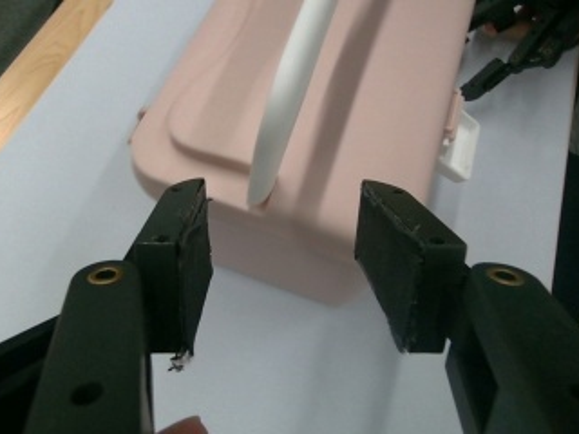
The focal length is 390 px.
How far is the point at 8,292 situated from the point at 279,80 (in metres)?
0.312

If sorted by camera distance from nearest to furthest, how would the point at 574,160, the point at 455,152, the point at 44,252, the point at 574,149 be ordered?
the point at 455,152
the point at 44,252
the point at 574,160
the point at 574,149

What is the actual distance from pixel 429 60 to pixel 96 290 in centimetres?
21.2

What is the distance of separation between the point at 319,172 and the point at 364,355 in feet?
0.575

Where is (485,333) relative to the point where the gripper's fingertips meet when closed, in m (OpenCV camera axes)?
(0.036, 0.024, -0.040)

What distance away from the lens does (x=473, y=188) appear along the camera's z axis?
0.361 metres

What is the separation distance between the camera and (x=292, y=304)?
31.5cm

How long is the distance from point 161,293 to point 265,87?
160mm

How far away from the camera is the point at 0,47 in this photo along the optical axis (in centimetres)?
126.3

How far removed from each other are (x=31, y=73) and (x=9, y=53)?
44.26 inches

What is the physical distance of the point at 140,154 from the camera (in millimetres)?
198

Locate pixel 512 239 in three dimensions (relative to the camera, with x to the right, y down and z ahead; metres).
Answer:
(0.187, 0.019, 0.344)

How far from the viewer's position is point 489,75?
0.355 m

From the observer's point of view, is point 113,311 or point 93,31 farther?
point 93,31

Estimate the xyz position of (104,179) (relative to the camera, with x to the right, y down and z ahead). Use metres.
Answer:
(-0.174, -0.035, 0.354)

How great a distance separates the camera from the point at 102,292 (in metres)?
0.067

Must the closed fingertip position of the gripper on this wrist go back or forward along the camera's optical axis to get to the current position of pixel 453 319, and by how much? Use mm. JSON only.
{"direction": "back", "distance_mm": 25}

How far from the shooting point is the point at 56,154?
36.3 cm

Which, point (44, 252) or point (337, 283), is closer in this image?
point (337, 283)

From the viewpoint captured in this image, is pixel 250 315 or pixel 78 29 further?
pixel 78 29

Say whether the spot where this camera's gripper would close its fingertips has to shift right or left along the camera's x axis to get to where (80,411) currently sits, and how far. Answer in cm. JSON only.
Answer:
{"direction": "left", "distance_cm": 2.2}

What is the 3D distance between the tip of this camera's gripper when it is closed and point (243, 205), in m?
0.083

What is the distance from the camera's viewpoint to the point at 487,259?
1.105ft

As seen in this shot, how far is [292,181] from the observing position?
18.6cm

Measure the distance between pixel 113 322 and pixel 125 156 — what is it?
13.32 inches

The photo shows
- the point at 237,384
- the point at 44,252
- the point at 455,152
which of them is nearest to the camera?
the point at 455,152

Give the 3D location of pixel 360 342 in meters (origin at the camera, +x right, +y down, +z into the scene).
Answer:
(0.054, 0.097, 0.306)
